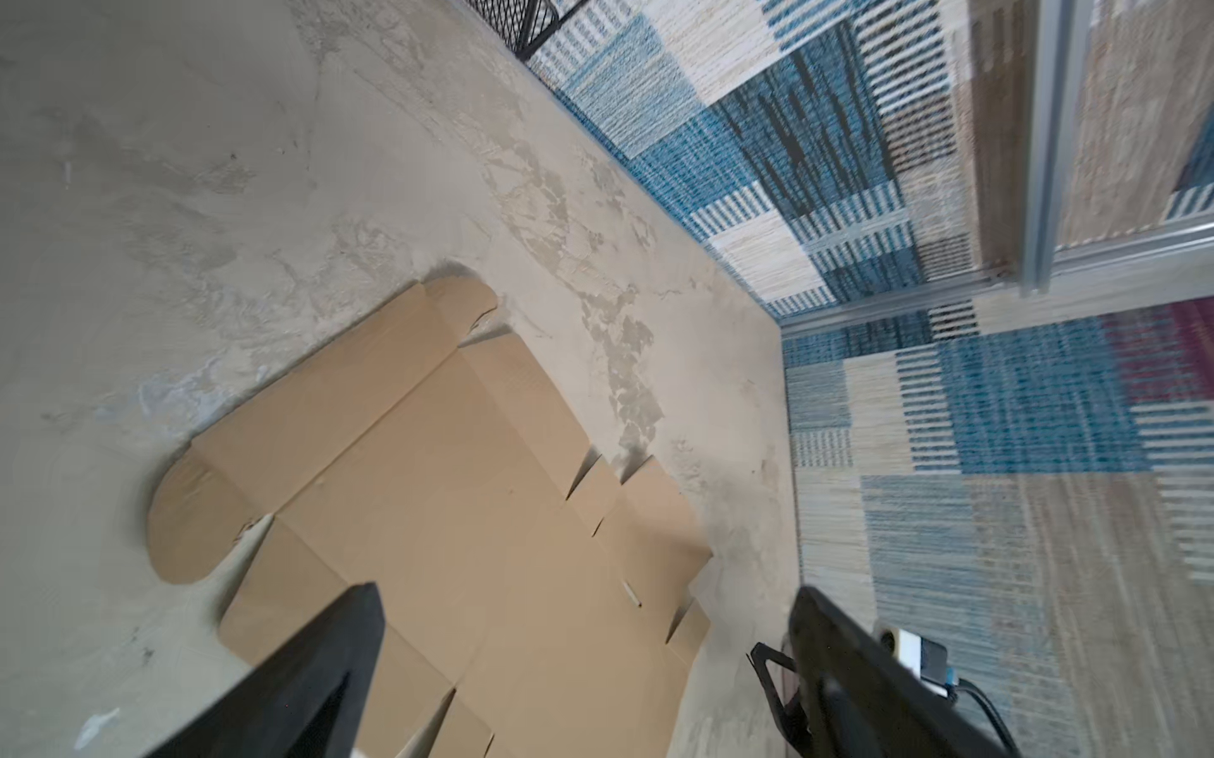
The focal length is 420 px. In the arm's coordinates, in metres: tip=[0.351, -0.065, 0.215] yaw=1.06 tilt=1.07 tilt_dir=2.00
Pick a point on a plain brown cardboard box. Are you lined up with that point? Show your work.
Plain brown cardboard box: pixel (411, 451)
Spot straight below the gripper: (310, 558)
Offset right in the image ≈ 0.045 m
Offset up in the image ≈ 0.056 m
Image right, in the arm's axes = (cos(yaw), sin(yaw)) = (cos(1.06), sin(1.06)) = (0.489, 0.872)
Image up, in the arm's axes = (-sin(yaw), cos(yaw)) = (-0.872, 0.489)
Move = offset right · image right + offset up · image up = 0.045 · (0.489, 0.872) + 0.056 · (-0.872, 0.489) = (-0.027, 0.067) m
Target = tip + move = (0.351, -0.065) + (-0.027, 0.067) = (0.324, 0.002) m
Distance to move = √((-0.027)² + 0.067²) = 0.072 m
Lined up (within 0.02 m)? 0.072 ≥ 0.02, so no
